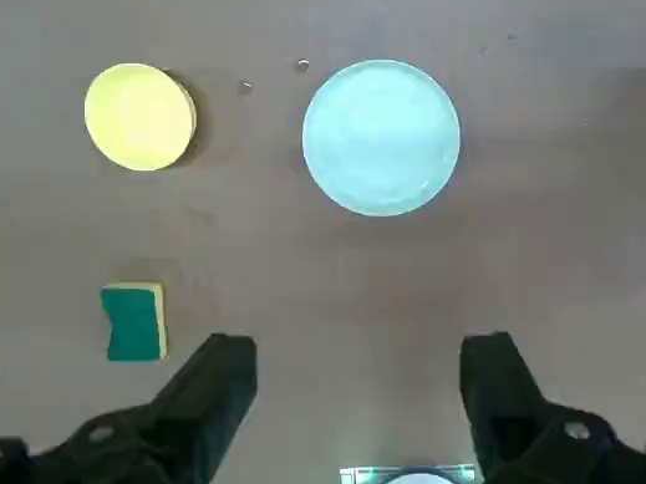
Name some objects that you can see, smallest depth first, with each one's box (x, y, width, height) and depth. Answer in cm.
1. yellow bowl: [85, 63, 112, 107], 56.8 cm
2. light blue plate: [302, 60, 159, 156], 57.7 cm
3. green sponge: [101, 282, 66, 79], 61.0 cm

